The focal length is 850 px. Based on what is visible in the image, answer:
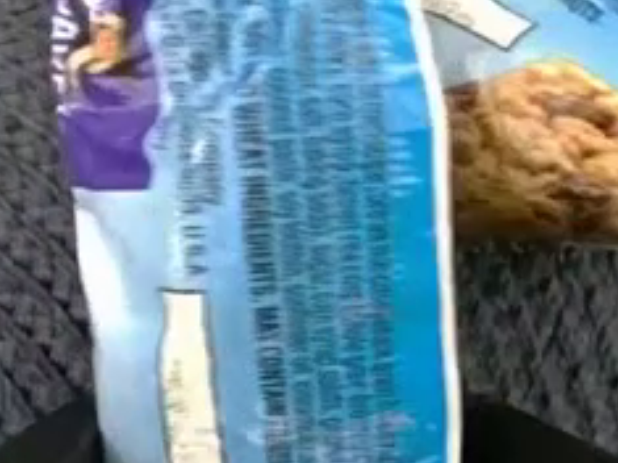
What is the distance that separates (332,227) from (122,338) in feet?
0.08

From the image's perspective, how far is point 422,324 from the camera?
0.08m

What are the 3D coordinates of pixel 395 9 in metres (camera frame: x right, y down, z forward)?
(0.007, -0.019, 0.078)

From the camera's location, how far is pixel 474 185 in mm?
89

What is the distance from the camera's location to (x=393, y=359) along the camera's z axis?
80mm

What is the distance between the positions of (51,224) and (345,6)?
0.152 feet

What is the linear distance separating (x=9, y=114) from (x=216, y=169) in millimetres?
38

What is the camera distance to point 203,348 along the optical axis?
0.263 ft

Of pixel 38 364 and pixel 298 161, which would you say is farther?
pixel 38 364

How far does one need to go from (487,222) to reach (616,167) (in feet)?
0.04

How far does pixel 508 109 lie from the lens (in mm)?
86

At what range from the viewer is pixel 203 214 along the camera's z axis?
0.08 metres

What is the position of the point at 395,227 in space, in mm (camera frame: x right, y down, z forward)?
(7, 0, 79)

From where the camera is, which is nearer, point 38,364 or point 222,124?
point 222,124

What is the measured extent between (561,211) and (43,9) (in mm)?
65

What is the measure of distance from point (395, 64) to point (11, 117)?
0.05m

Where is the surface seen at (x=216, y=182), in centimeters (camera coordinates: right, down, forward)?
(-0.9, -0.4, 7.9)

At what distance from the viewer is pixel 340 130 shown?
78 mm

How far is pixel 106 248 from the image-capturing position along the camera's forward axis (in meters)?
0.08

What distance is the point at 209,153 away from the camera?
78mm
